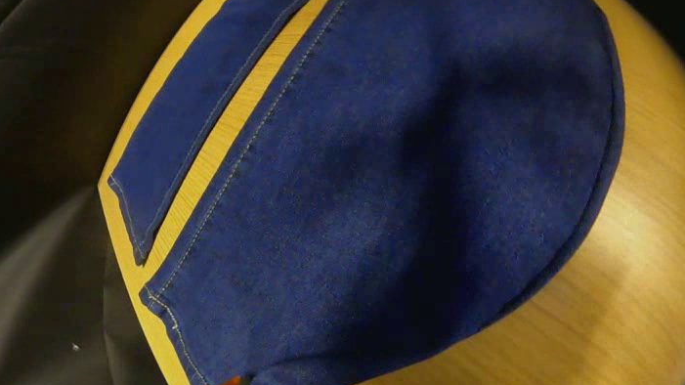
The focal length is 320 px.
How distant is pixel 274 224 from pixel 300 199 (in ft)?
0.064

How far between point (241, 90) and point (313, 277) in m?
0.164

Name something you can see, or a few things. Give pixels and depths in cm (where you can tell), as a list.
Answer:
- black cloth wall (9, 204): 25.9 cm
- wooden table (616, 291)

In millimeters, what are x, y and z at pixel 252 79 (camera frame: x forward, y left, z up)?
(206, 59, 94)

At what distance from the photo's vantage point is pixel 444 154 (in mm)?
109

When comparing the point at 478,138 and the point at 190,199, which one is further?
the point at 190,199

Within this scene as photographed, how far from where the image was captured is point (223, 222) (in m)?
0.164

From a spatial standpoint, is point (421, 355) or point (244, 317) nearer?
point (421, 355)

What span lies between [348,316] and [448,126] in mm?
88

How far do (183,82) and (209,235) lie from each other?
19.1 cm

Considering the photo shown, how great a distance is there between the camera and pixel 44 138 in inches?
11.37

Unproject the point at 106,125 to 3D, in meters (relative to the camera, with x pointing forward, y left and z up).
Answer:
(0.377, 0.355, 0.138)

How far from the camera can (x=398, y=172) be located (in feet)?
0.385

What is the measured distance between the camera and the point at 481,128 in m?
0.103

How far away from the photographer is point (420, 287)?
0.334 ft

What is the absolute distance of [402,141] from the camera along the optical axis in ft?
0.390

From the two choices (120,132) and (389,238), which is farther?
(120,132)

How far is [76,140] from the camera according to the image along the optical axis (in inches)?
13.43
